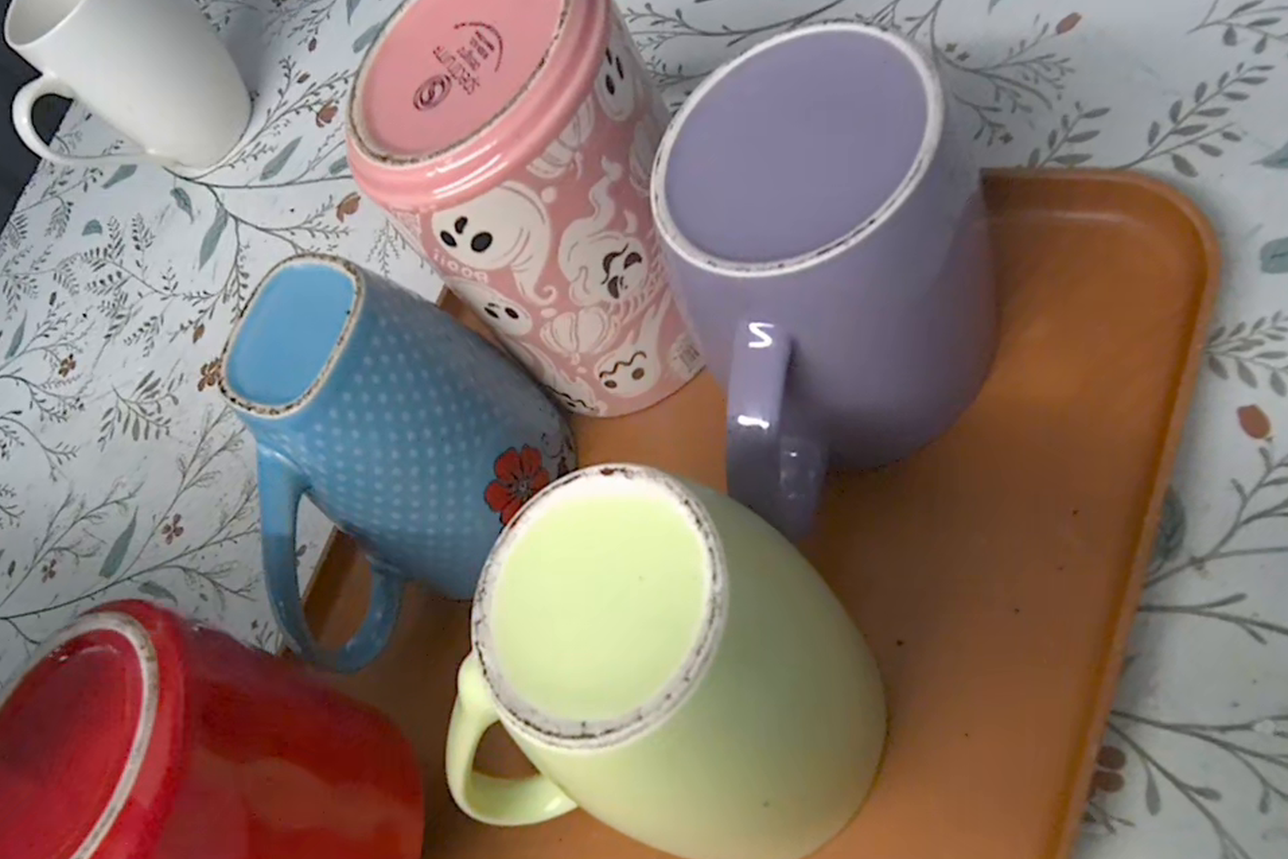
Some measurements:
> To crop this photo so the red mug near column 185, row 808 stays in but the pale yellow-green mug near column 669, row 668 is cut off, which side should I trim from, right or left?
Right.
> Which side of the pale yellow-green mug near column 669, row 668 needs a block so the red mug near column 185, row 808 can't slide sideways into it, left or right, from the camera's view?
Left.
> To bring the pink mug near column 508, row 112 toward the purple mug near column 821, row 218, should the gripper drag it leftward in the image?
No.
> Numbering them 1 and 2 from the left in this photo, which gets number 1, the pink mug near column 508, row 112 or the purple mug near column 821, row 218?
The pink mug.
